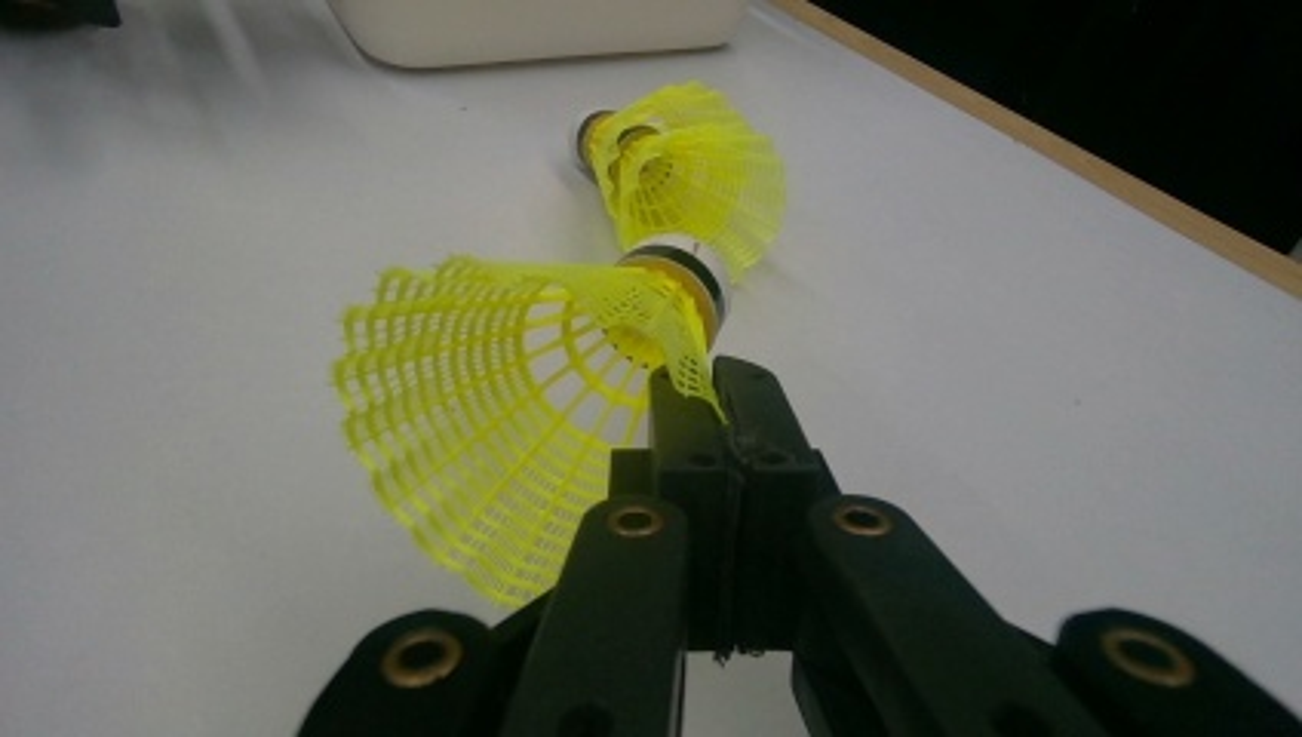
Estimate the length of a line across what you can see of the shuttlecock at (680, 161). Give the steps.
Physical size ≈ 7.6 cm
Edges: (646, 96), (738, 273)
Size in pixels = √((738 - 646)² + (273 - 96)²) = 199 px
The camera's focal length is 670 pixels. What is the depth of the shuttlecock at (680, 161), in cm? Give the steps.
Distance from the camera = focal length · physical size / size in pixels = 670 · 7.6 / 199 = 25.6 cm
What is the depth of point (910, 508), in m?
0.195
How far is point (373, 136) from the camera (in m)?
0.298
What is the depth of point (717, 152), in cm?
24.4
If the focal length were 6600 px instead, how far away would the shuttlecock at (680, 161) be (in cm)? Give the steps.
Distance from the camera = focal length · physical size / size in pixels = 6600 · 7.6 / 199 = 252.1 cm
